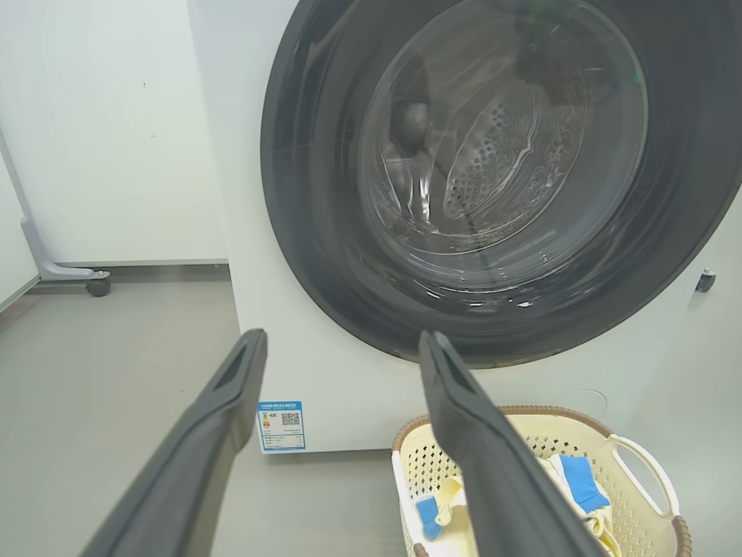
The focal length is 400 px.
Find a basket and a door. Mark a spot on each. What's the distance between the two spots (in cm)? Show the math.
Basket: pixel (667, 554), depth ≈ 38.5 cm
Door: pixel (309, 204), depth ≈ 40.5 cm
Offset in the image plane ≈ 50.4 cm
Depth offset = 40.5 − 38.5 = 2.0 cm
Straight-line distance = √(offset in the image plane² + depth offset²) = √(50.4² + 2.0²) = 50.4 cm
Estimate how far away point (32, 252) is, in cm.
107.0
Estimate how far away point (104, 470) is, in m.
0.636
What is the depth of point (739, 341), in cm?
89.2
